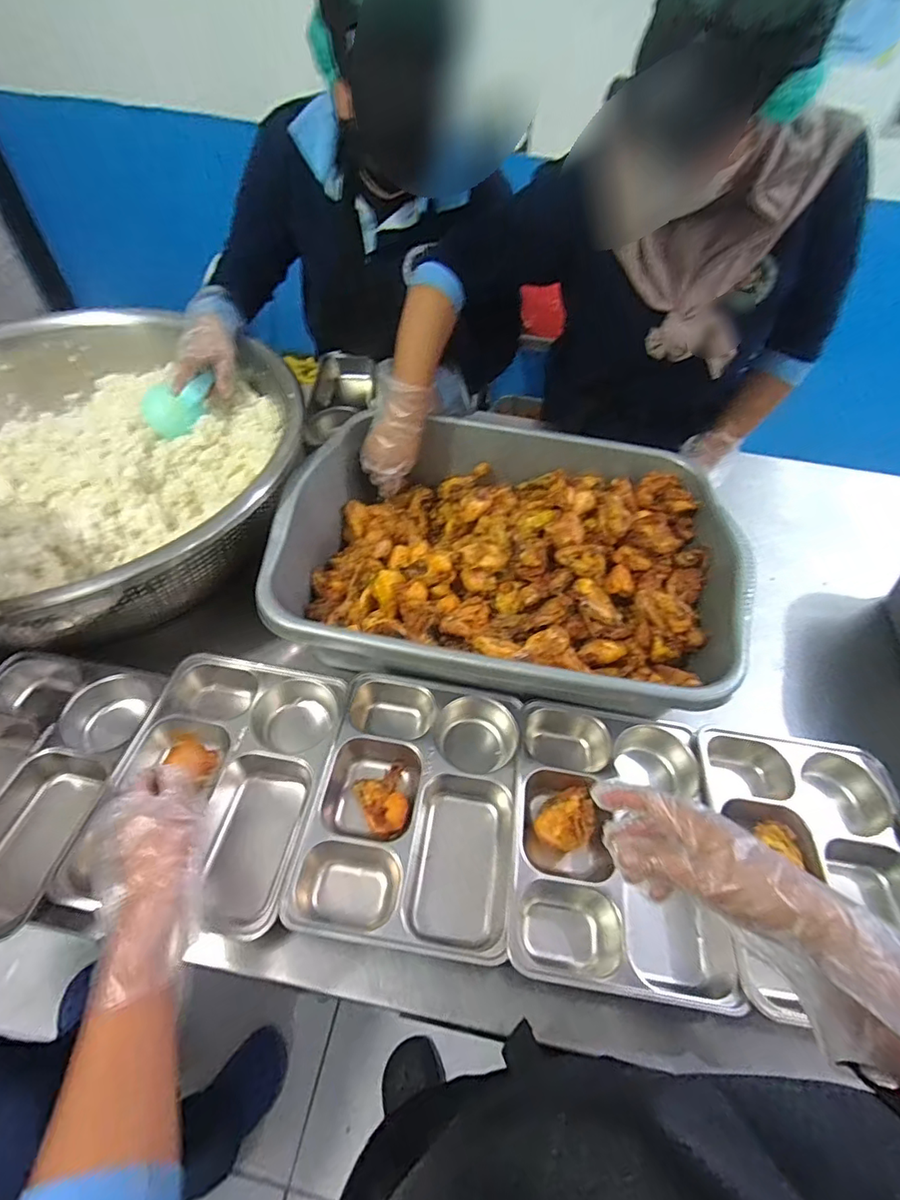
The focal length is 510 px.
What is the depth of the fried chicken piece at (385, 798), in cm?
56.1
